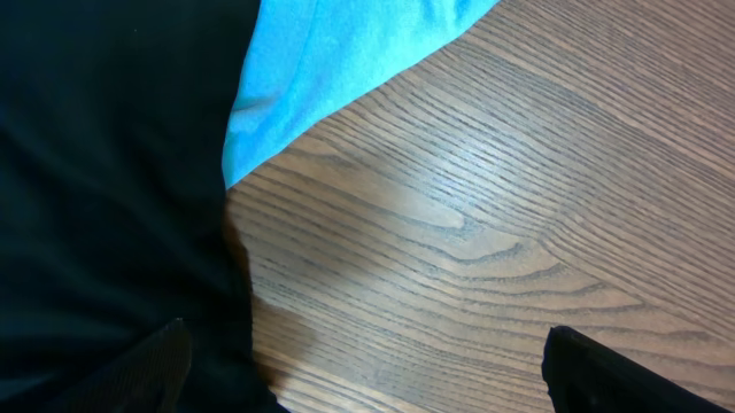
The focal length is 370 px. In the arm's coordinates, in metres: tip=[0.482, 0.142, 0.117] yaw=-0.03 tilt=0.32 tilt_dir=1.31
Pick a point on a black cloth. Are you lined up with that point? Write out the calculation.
Black cloth: pixel (121, 68)
Where the gripper would land: (351, 235)
Gap right in the picture ≈ -0.113 m
Gap up in the picture ≈ 0.087 m
Picture right, in the arm's axes = (cos(yaw), sin(yaw)) = (cos(-0.03), sin(-0.03)) = (1.000, -0.030)
Picture up, in the arm's axes = (-sin(yaw), cos(yaw)) = (0.030, 1.000)
Move = gap right × picture right + gap up × picture up = -0.113 × (1.000, -0.030) + 0.087 × (0.030, 1.000) = (-0.110, 0.090) m
Goal = tip + move = (0.482, 0.142) + (-0.110, 0.090) = (0.372, 0.232) m
Distance to move = √((-0.110)² + 0.090²) = 0.142 m
Lined up (within 0.02 m)? 0.142 ≥ 0.02, so no
